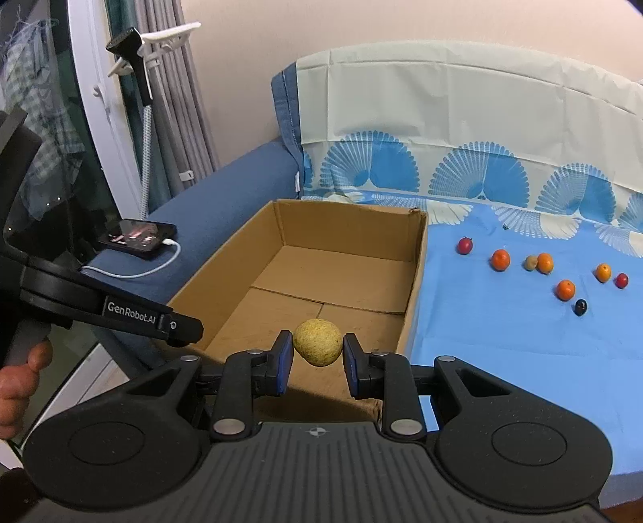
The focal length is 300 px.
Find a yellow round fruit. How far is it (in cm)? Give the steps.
Pixel: (317, 341)
Edges: (299, 324), (337, 358)
Span in pixels = sqrt((337 - 299)^2 + (358 - 324)^2) = 51 px
Physical span: about 2.4 cm
Distance from the camera = focal length * physical span / span in pixels = 300 * 2.4 / 51 = 14.1 cm
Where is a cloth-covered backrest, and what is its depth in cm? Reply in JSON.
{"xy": [461, 133], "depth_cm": 62.2}
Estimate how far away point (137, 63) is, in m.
0.590
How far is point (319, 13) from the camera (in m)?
0.667
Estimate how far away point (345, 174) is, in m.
0.769
